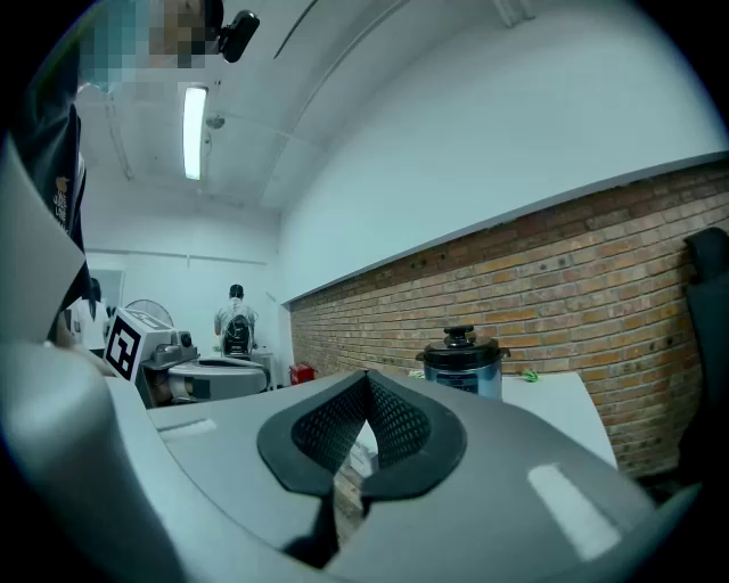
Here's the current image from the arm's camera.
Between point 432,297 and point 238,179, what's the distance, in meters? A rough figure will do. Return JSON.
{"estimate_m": 3.1}
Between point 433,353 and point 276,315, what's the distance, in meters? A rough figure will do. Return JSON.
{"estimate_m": 2.7}
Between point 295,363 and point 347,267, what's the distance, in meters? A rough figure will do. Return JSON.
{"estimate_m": 2.1}
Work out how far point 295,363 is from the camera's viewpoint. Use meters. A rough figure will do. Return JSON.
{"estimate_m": 2.5}
